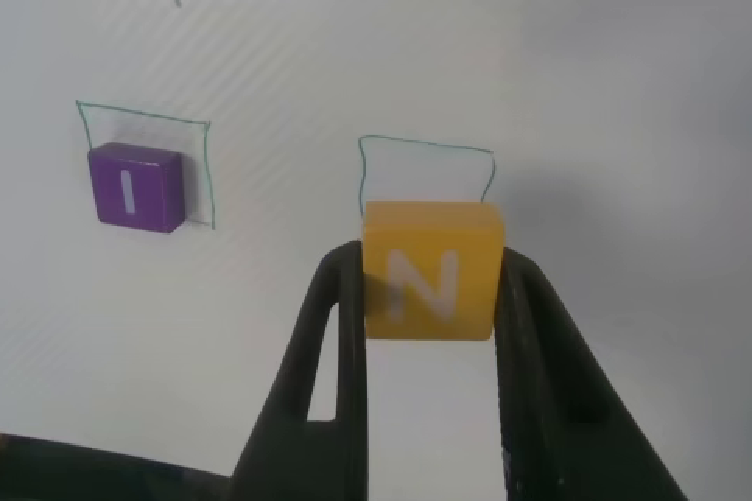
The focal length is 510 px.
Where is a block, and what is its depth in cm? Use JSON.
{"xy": [433, 241], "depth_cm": 10.8}
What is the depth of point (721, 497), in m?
0.252
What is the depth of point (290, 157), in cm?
19.3
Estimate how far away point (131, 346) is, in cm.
25.0
